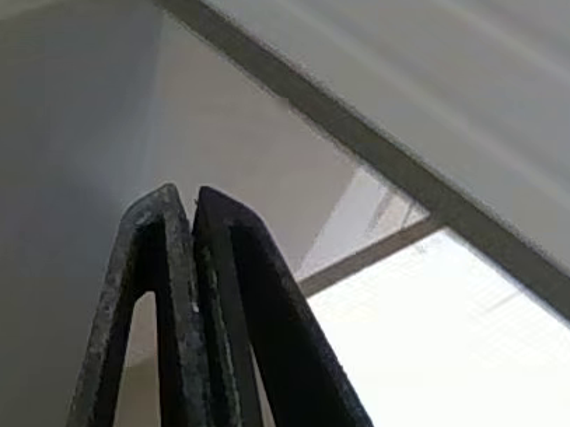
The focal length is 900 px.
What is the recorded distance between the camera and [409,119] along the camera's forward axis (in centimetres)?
49.4

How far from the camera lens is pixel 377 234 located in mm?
1457

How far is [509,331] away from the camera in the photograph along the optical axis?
150.5cm

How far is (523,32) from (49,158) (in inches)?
17.41

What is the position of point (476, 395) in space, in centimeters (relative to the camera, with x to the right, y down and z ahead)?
(27.3, 26.7, 139.6)

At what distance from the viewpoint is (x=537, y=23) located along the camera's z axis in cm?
42.6

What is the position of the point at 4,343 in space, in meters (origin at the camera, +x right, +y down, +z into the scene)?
(-0.277, 0.128, 0.864)

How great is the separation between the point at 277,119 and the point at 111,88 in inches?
10.11

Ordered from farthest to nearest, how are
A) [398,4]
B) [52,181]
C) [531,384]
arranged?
1. [531,384]
2. [52,181]
3. [398,4]

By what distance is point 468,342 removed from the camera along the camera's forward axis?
4.819 ft

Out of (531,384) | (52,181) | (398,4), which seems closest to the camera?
(398,4)

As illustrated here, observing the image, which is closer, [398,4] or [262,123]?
[398,4]

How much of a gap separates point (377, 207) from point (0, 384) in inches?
26.20

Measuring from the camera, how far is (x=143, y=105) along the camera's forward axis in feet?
2.60

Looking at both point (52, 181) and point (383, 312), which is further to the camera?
point (383, 312)

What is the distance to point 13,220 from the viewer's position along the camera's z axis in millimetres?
765

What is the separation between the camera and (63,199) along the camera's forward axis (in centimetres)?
79.7

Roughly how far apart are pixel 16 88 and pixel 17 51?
3.4 centimetres

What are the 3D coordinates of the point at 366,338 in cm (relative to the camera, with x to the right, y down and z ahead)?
(11.8, 19.2, 144.0)

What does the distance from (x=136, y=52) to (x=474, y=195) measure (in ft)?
1.18

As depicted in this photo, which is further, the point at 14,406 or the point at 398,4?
the point at 14,406

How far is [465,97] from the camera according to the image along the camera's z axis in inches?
18.38

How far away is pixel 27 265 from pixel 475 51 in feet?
1.65
